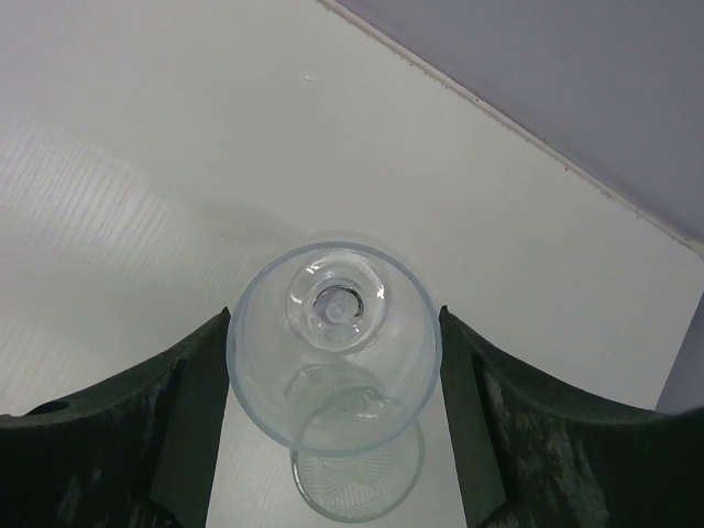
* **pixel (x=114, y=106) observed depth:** 29.3 centimetres
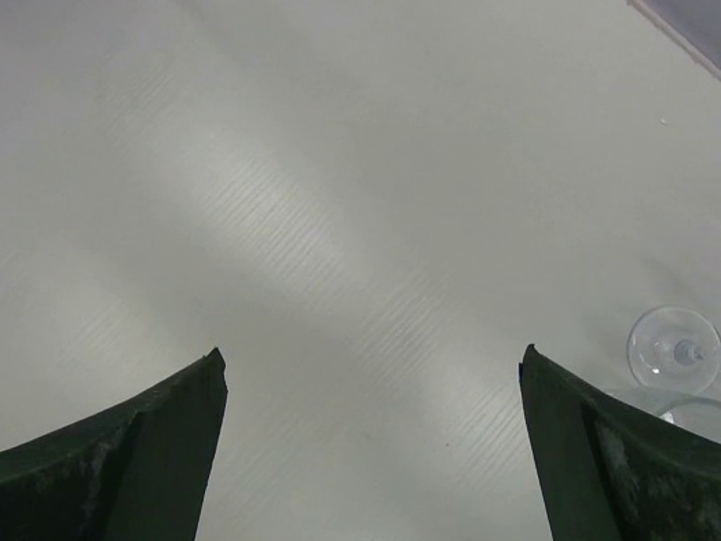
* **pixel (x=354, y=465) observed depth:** 37.9 centimetres
